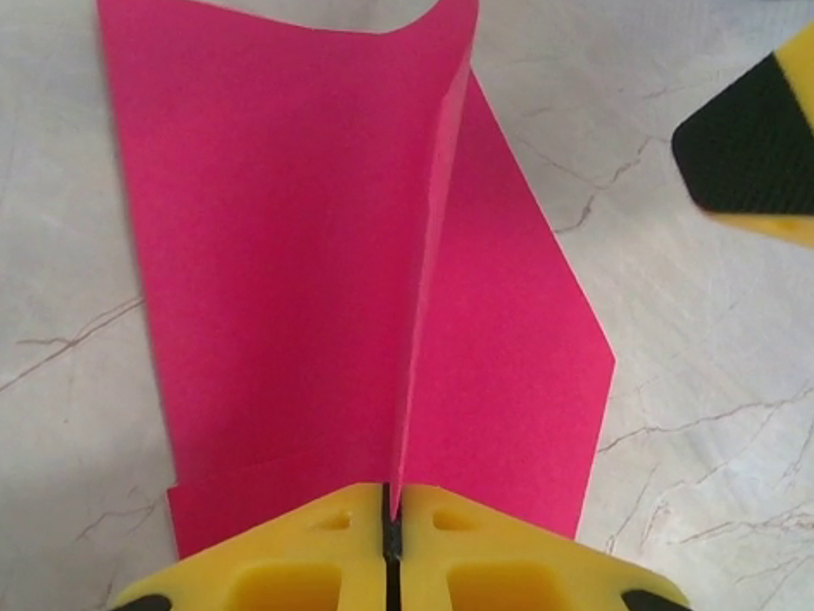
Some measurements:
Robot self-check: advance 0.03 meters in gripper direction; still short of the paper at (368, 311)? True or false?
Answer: true
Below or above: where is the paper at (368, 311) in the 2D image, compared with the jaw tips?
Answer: above
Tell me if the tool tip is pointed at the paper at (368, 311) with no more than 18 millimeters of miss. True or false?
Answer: true
